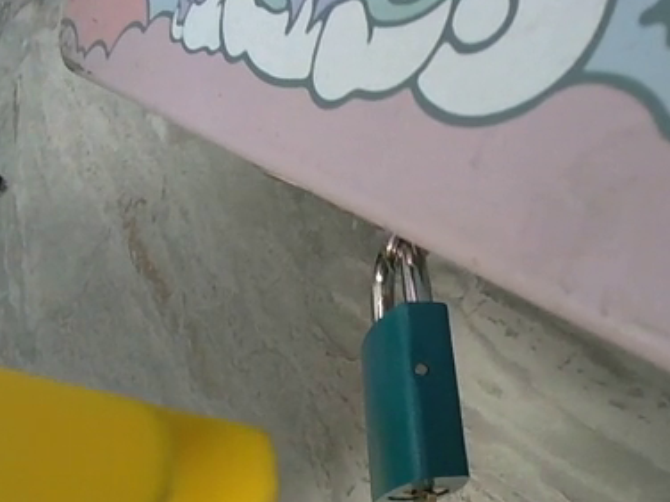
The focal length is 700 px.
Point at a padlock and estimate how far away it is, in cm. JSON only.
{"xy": [414, 406], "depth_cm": 9.2}
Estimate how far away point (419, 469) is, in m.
0.09
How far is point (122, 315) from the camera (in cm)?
27.1
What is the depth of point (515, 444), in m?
0.14
